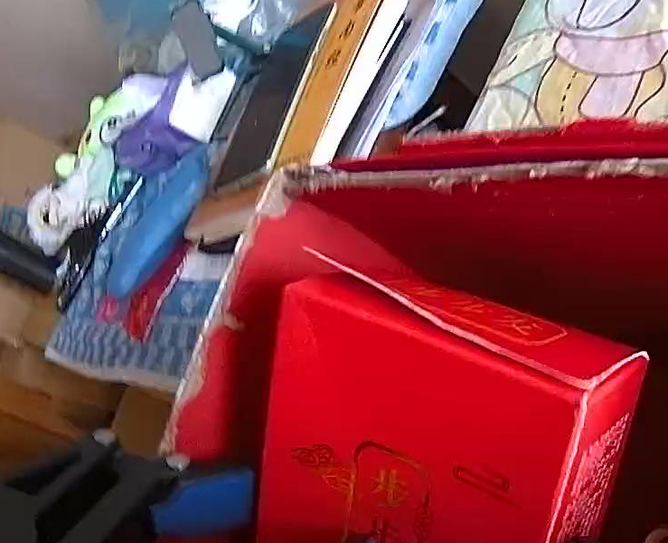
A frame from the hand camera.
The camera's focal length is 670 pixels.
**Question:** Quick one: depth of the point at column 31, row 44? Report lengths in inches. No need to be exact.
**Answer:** 40 inches

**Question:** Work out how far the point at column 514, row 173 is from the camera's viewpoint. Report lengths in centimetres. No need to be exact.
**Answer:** 13 centimetres

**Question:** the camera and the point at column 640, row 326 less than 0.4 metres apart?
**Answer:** yes

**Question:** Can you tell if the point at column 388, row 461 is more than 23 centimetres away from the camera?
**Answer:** no

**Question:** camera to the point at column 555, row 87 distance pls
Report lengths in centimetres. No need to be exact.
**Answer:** 32 centimetres

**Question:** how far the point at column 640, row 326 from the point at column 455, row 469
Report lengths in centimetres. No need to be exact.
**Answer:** 9 centimetres

